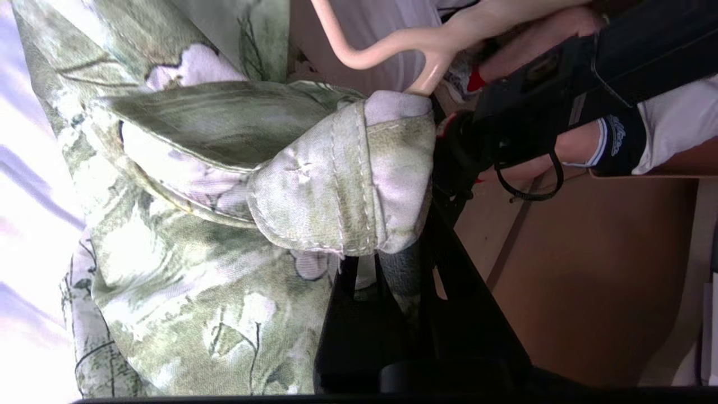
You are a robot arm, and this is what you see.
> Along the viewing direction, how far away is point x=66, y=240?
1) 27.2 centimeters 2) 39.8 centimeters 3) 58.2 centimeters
1)
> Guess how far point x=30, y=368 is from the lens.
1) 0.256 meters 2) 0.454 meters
1)
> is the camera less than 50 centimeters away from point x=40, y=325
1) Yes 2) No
1)
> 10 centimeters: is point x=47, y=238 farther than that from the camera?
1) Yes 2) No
1)
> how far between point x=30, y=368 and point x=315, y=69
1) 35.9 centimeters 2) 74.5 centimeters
1)
